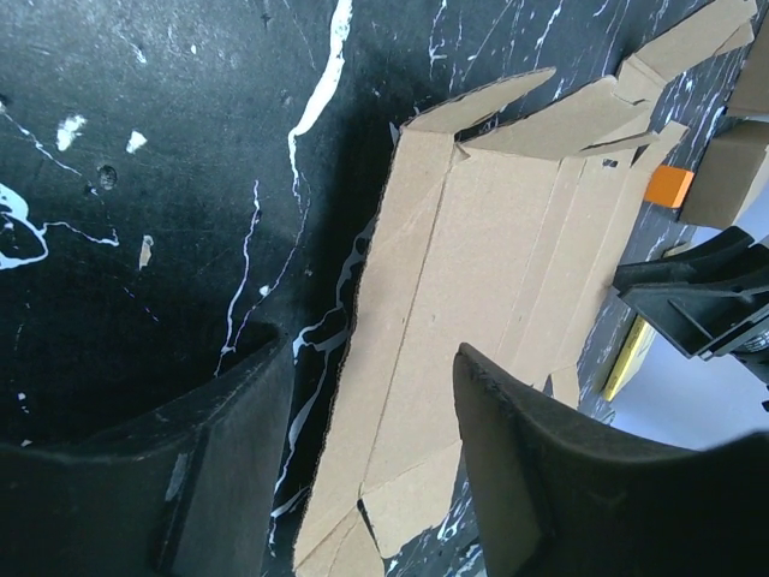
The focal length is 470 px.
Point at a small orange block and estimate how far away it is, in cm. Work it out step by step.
Pixel: (668, 186)
Endpoints: (663, 205), (675, 167)
Apparent size = √((675 - 663)² + (205 - 167)²) = 40 px
Actual size ≈ 2.9 cm
Distance = focal length · actual size / apparent size = 470 · 2.9 / 40 = 34.1 cm
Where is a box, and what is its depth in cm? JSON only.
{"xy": [506, 225], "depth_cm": 22.1}
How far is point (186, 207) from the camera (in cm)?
10.8
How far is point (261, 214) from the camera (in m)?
0.124
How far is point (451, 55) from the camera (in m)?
0.153
